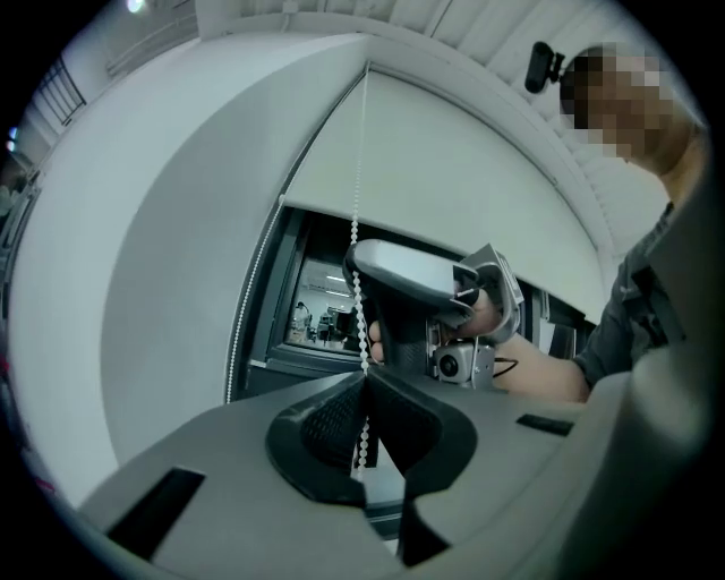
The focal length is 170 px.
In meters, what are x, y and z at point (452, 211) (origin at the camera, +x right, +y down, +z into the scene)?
(0.234, -0.202, 0.394)

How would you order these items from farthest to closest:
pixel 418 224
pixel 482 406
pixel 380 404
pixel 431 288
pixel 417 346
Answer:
pixel 418 224 > pixel 417 346 > pixel 431 288 > pixel 380 404 > pixel 482 406

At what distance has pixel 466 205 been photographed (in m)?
0.414

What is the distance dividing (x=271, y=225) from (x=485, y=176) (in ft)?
2.411

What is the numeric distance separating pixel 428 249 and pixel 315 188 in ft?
0.919

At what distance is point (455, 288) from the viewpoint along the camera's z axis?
12.6 cm

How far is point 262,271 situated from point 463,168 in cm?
68.2

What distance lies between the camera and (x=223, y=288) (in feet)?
0.753

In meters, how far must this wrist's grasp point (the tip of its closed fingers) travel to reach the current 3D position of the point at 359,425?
0.039

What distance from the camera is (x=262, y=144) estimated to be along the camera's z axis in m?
0.209

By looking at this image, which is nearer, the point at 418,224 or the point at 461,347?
the point at 461,347

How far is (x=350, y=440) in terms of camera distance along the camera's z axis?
77 mm

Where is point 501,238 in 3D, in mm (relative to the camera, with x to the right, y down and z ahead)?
(424, -153, 428)

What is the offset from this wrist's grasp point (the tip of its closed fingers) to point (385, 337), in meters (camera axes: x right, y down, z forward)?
(0.012, -0.012, 0.032)

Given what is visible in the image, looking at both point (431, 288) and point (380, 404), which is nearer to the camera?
point (380, 404)

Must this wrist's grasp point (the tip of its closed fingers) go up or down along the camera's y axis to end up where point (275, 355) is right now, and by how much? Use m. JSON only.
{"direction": "down", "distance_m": 0.090}

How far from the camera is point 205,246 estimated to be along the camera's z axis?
0.170 m

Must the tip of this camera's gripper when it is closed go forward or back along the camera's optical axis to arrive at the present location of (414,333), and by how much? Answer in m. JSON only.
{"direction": "forward", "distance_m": 0.033}

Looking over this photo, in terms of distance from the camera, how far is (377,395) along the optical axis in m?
0.090

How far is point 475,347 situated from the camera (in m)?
0.129

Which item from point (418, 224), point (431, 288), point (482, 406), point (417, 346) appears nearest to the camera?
point (482, 406)

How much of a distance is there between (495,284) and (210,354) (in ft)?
1.267

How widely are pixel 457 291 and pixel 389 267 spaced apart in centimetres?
6.2

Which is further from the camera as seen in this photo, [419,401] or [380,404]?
[380,404]

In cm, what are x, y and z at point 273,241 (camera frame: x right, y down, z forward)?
(-19.2, -10.0, 33.6)

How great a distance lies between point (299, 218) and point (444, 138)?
2.020 feet

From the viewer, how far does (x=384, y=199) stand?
350mm
